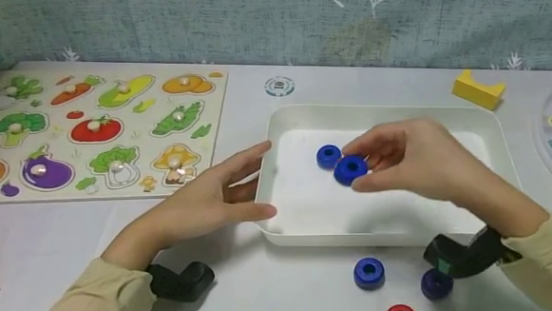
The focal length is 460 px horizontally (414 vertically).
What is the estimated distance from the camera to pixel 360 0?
1.875 ft

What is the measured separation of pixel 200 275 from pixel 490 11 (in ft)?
1.608

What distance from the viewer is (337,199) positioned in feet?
1.638

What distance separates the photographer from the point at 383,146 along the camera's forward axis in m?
0.395

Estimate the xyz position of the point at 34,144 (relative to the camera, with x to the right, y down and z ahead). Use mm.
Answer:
(-270, -17, 583)

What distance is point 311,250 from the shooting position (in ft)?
1.541

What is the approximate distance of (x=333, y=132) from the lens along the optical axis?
565 millimetres

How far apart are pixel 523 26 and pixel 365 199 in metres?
0.350

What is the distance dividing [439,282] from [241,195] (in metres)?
0.214

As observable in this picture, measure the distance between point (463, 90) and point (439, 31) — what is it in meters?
0.097

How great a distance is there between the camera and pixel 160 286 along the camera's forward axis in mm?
409

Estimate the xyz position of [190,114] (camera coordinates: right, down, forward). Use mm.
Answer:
(-103, -58, 597)

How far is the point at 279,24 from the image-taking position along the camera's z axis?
616mm

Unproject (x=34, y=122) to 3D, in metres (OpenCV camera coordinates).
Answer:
(-0.281, -0.045, 0.604)

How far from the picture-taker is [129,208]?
0.513m

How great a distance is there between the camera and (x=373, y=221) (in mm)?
473

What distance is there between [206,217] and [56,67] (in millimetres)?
396
